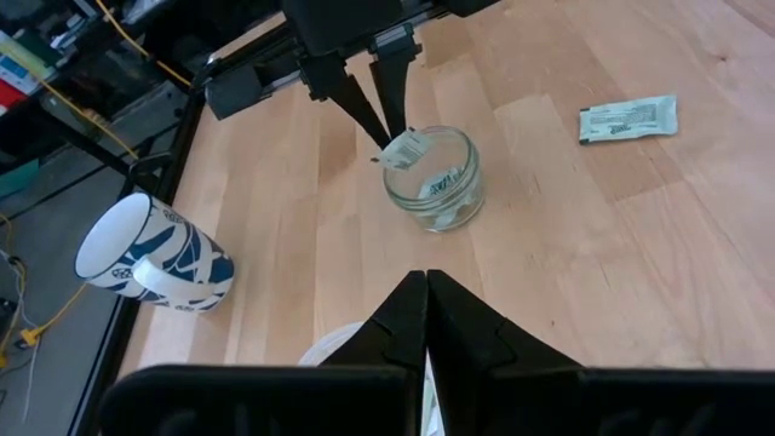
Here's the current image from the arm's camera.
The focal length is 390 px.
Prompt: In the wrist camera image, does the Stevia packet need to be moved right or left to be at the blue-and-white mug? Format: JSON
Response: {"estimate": "left"}

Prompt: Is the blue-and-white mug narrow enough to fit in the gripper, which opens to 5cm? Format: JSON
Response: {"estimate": false}

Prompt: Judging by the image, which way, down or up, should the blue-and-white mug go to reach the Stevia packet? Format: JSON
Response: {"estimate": "up"}

